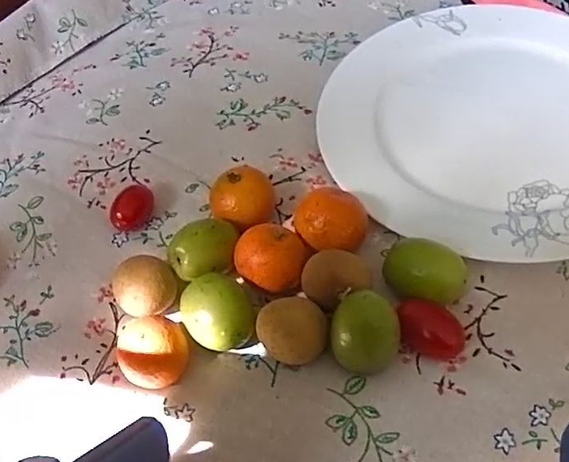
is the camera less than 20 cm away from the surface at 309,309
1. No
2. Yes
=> 1.
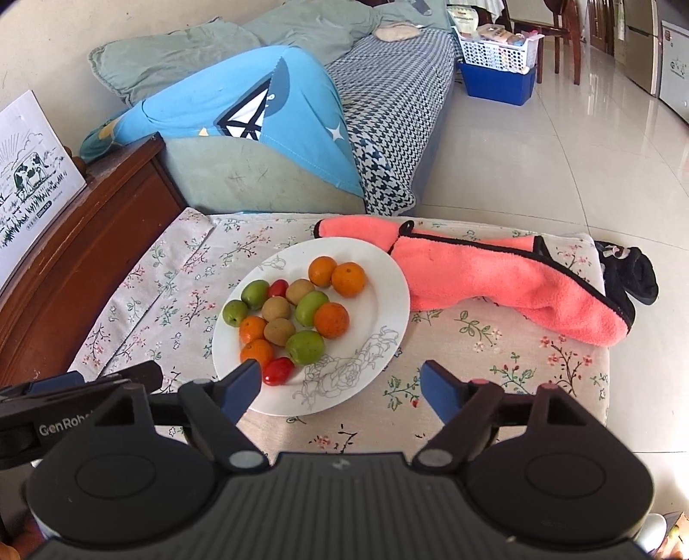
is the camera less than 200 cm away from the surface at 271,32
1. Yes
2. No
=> 1.
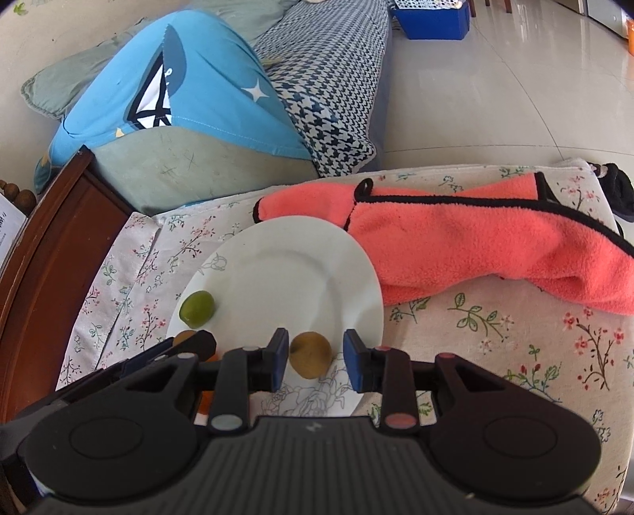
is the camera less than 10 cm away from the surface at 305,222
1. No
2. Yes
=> 1.
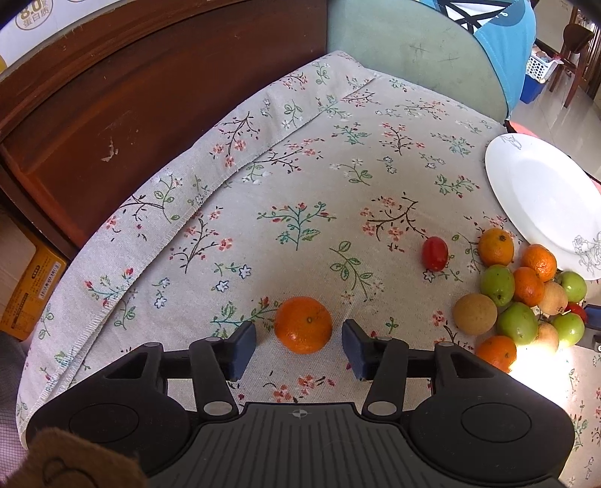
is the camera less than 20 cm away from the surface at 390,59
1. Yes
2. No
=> 2.
